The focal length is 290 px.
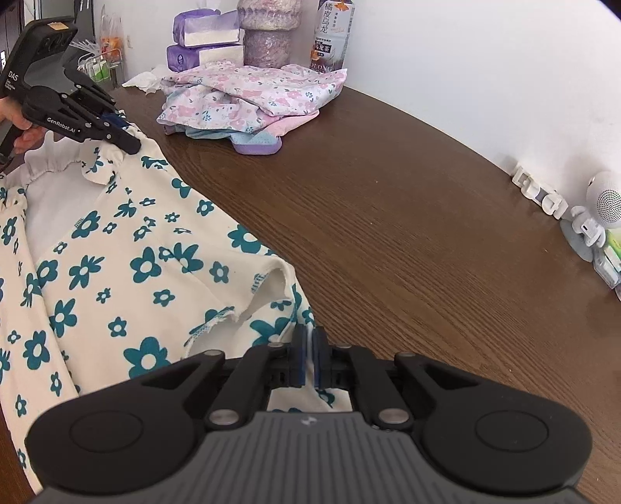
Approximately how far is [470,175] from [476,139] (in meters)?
0.116

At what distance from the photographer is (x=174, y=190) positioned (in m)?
0.228

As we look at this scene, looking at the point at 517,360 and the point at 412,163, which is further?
the point at 412,163

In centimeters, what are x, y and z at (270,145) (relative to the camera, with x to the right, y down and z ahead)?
(-4.2, -12.4, 28.9)

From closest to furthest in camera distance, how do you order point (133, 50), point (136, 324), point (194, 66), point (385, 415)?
point (385, 415)
point (136, 324)
point (194, 66)
point (133, 50)

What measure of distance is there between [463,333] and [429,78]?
41.9cm

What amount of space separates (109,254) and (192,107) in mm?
207

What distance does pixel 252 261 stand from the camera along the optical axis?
17.8cm

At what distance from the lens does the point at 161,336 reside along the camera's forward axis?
0.158 m

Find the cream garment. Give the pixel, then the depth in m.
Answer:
(116,271), 0.181 m

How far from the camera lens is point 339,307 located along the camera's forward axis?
0.639ft

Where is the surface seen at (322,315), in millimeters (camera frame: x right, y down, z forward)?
(8, 35, 190)

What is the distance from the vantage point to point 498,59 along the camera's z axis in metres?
0.287

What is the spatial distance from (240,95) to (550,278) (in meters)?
0.423

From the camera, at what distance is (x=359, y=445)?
0.046 m

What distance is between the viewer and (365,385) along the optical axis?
0.070m

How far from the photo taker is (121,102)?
1.242 ft
